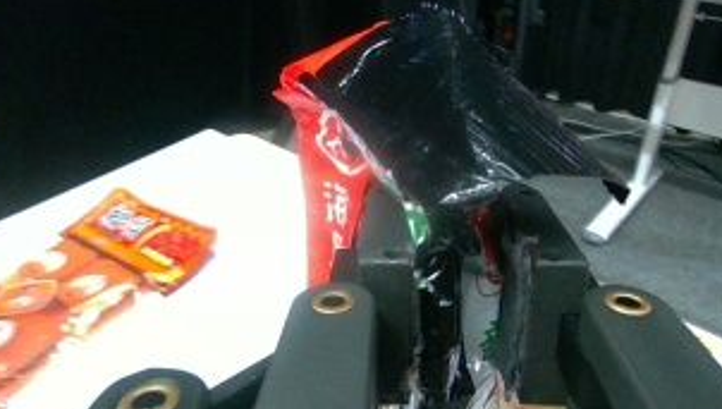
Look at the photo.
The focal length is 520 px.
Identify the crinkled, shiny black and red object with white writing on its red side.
a plastic package
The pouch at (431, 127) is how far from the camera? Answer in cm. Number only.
8.8
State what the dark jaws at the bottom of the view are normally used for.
They are used to grip and hold objects.
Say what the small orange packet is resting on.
the white table, partly over a printed food picture
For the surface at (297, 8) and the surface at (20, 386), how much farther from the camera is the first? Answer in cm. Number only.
116.0
